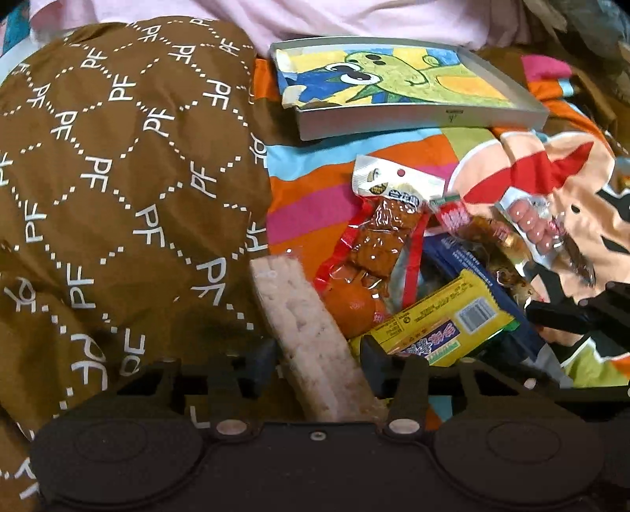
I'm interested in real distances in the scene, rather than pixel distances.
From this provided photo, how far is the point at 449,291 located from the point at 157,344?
185 millimetres

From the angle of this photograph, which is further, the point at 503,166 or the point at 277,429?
the point at 503,166

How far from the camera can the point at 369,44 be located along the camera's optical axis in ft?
1.252

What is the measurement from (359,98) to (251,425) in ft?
1.159

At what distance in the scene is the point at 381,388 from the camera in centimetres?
10.0

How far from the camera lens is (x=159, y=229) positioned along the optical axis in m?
0.191

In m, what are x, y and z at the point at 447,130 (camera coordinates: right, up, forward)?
(0.142, 0.155, 0.277)

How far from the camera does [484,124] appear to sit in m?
0.278

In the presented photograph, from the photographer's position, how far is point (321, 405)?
0.432ft

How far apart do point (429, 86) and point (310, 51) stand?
195 millimetres

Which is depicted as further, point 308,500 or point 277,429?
point 277,429

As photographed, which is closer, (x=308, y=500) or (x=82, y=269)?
(x=308, y=500)

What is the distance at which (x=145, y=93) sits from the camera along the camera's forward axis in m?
0.206

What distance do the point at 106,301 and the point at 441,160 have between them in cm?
31.5

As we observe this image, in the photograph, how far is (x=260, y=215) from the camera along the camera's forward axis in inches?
9.44

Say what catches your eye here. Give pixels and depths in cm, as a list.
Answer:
- brown quilt (118, 177): 19.2 cm
- orange ball snack (354, 311): 18.0 cm
- pale rice cracker bar (303, 315): 16.6 cm
- yellow packet (445, 327): 16.6 cm
- grey tray (414, 120): 26.3 cm
- sausage pack (532, 225): 24.5 cm

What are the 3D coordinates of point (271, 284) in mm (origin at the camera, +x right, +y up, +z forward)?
(-29, -8, 177)

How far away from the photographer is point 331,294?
0.183m
